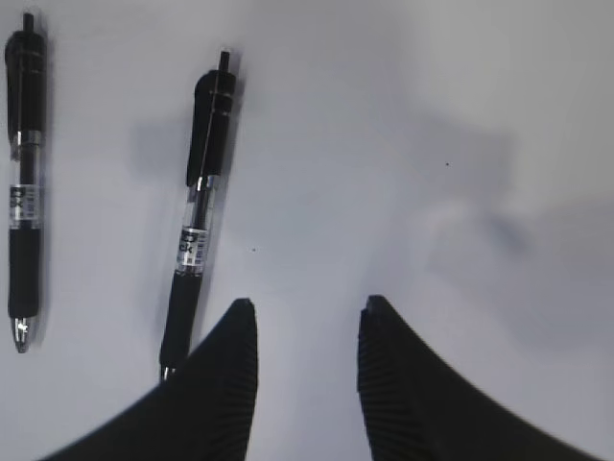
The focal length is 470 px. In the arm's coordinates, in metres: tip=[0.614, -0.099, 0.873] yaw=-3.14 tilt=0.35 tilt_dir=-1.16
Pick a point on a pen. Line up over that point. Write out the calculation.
Pen: pixel (24, 52)
Going straight down, the gripper lands at: (327, 253)
Error right in the picture: about -0.131 m
Error up in the picture: about 0.084 m
Picture right, in the arm's axes = (cos(yaw), sin(yaw)) = (cos(-3.14), sin(-3.14)) = (-1.000, -0.002)
Picture up, in the arm's axes = (-sin(yaw), cos(yaw)) = (0.002, -1.000)
Move = error right * picture right + error up * picture up = -0.131 * (-1.000, -0.002) + 0.084 * (0.002, -1.000) = (0.131, -0.084) m
Goal = tip + move = (0.614, -0.099) + (0.131, -0.084) = (0.745, -0.183) m
Length of the move = sqrt(0.131^2 + (-0.084)^2) = 0.156 m
Lined up already (within 0.02 m)? 0.156 >= 0.02, so no
